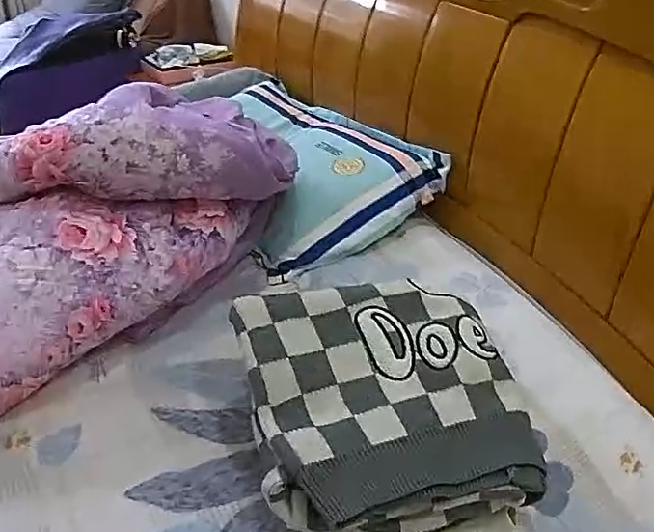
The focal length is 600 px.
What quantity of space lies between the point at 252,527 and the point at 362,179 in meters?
0.65

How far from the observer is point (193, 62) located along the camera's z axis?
1.87 meters

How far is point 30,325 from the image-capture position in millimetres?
706

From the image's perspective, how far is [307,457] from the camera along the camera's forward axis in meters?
0.58

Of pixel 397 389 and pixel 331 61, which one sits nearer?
pixel 397 389

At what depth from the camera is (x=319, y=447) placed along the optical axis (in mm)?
587

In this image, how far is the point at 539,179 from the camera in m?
0.92

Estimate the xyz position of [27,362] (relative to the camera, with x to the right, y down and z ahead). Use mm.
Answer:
(-386, 117, 696)

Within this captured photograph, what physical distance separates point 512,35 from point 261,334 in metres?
0.66

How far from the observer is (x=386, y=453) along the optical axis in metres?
0.58

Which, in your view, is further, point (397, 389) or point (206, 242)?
point (206, 242)

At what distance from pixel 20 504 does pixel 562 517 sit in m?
0.63

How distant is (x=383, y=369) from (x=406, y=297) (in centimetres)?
10.8

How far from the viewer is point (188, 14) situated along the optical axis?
209.4 centimetres

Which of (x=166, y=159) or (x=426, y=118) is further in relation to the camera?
(x=426, y=118)

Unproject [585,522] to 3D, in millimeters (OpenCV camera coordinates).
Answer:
(323, 276, 616)

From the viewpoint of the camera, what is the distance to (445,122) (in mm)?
1076

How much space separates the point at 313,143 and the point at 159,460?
0.69 m

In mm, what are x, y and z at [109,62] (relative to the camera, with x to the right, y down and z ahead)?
(-710, -743, 1920)

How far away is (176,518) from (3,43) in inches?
86.06

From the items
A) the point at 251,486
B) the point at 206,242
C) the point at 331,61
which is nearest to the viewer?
the point at 251,486

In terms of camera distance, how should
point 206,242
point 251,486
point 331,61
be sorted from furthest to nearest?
1. point 331,61
2. point 206,242
3. point 251,486

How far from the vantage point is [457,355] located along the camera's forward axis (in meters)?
0.68
